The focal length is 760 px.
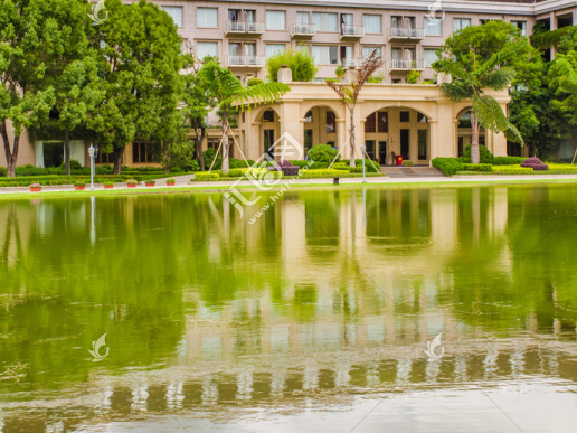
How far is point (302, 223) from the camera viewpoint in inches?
817

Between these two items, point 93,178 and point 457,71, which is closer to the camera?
point 93,178

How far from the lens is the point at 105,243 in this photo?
16406mm

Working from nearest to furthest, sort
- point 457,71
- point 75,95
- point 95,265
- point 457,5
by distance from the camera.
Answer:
point 95,265
point 75,95
point 457,71
point 457,5

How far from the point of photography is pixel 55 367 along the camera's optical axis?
23.6 feet

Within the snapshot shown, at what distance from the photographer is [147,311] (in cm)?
948

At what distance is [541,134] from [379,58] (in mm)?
13617

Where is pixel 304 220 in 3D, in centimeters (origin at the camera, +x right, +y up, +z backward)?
(45, -12, -2138)

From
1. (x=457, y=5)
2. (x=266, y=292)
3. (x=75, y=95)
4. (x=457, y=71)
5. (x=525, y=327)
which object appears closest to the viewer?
(x=525, y=327)

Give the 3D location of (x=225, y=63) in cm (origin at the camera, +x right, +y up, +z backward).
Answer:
(-490, 1187, -5836)

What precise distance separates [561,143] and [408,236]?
4806cm

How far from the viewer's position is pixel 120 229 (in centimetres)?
1928

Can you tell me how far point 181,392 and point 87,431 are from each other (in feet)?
3.40

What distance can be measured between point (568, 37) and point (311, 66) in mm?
20790

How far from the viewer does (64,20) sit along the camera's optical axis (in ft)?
132

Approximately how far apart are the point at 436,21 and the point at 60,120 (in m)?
33.6

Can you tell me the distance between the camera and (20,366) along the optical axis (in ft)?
23.7

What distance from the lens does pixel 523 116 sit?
2152 inches

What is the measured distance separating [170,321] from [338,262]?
16.6 feet

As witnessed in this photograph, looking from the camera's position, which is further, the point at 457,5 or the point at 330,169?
the point at 457,5

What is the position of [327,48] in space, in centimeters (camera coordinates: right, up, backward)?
(316, 1374, -6182)

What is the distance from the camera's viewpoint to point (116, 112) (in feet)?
137
